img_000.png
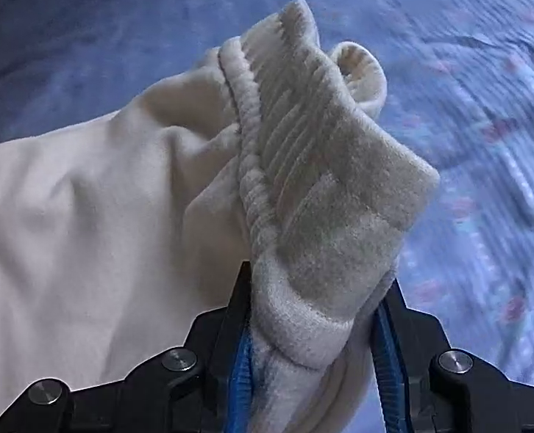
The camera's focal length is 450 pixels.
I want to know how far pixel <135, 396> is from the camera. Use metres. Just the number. 0.078
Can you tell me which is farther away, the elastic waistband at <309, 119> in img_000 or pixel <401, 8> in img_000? pixel <401, 8> in img_000
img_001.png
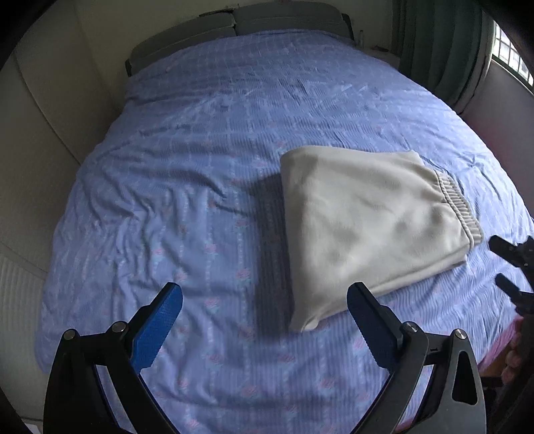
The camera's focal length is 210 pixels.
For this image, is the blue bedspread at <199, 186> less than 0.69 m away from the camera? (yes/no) yes
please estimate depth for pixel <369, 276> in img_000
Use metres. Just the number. 0.099
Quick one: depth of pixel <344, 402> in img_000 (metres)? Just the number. 0.119
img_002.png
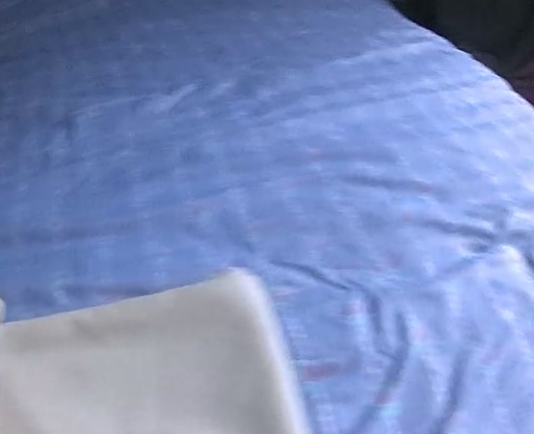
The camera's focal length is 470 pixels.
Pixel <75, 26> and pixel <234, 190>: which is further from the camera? pixel <75, 26>
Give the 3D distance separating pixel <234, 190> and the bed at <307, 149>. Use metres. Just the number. 0.111
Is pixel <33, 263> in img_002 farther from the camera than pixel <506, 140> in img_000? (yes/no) yes
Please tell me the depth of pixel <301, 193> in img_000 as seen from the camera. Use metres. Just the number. 0.113
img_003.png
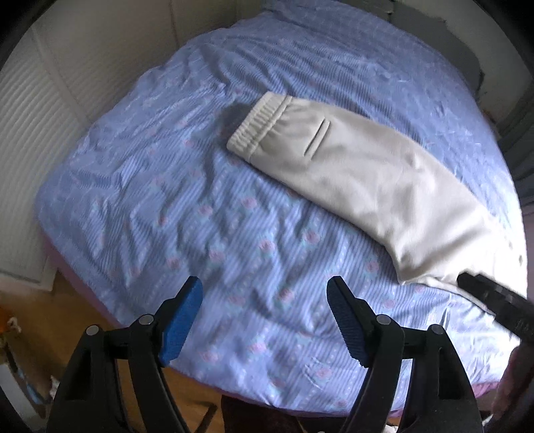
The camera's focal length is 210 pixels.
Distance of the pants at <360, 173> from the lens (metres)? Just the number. 0.280
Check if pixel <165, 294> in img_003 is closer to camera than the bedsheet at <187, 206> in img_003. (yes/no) yes
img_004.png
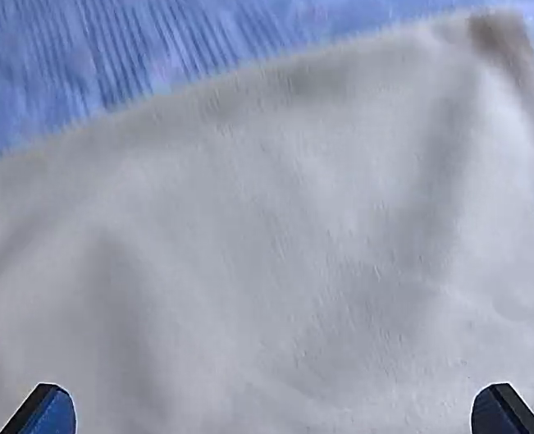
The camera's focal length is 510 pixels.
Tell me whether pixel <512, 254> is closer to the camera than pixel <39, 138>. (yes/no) yes
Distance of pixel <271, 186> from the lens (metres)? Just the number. 0.271
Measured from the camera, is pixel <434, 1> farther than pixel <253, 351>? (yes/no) yes
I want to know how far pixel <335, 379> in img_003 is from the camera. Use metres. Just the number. 0.212
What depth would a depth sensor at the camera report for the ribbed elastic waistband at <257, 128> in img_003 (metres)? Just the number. 0.289
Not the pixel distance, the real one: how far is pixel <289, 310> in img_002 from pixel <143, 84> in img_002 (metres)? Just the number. 0.485
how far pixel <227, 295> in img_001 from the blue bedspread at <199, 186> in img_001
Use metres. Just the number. 0.215
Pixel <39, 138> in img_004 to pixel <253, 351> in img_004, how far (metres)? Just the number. 0.189
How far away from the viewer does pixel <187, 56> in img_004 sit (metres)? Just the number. 0.318
